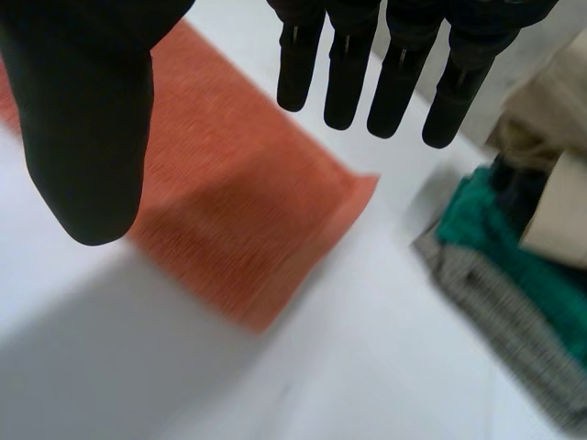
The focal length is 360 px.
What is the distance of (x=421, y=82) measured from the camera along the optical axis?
2.075ft

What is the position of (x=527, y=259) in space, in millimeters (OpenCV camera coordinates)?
(175, 32, 264)

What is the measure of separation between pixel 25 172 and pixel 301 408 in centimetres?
18.4

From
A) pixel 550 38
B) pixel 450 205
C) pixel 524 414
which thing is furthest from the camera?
pixel 550 38

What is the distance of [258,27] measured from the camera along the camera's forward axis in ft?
1.418

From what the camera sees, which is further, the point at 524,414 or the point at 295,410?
the point at 524,414

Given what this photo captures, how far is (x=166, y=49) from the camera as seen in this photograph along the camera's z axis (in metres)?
0.306

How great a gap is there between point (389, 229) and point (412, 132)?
9.36 inches

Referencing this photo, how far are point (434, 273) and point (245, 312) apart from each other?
0.188 metres

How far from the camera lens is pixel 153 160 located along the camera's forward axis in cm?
22.9

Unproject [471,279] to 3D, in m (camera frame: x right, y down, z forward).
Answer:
(0.141, 0.048, 0.280)

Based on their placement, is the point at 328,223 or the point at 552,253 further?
the point at 328,223

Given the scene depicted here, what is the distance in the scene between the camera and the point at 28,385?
0.437ft

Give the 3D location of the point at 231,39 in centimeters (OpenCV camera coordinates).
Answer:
(-6.1, -18.6, 37.6)

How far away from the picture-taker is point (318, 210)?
28.3 cm

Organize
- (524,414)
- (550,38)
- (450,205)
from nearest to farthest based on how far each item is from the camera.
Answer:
(524,414)
(450,205)
(550,38)

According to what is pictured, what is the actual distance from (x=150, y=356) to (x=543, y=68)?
271 mm

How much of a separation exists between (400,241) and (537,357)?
0.439ft

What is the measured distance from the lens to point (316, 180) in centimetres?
30.3

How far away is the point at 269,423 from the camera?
171 mm

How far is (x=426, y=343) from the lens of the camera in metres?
0.261

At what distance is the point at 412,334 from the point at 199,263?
16.0 centimetres

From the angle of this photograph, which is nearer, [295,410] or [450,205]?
[295,410]
